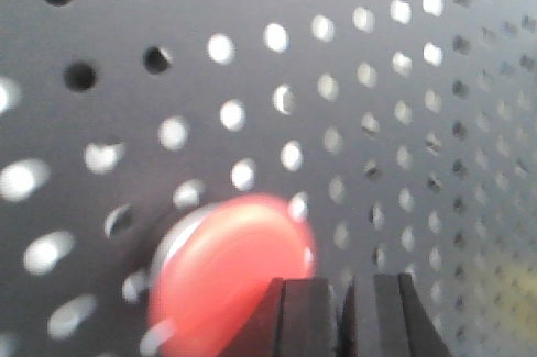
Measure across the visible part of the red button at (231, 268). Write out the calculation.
Actual size ≈ 3.7 cm
Opposite edges: (170, 322), (291, 217)
Apparent size = √((291 - 170)² + (322 - 217)²) = 160 px
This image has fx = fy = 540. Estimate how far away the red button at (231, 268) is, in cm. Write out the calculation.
Depth = focal length · actual size / apparent size = 540 · 3.7 / 160 = 12.5 cm
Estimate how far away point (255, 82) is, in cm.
14.0
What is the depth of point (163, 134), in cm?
12.9
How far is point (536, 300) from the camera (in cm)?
28.5
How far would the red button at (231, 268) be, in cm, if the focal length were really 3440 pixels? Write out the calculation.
Depth = focal length · actual size / apparent size = 3440 · 3.7 / 160 = 79.5 cm
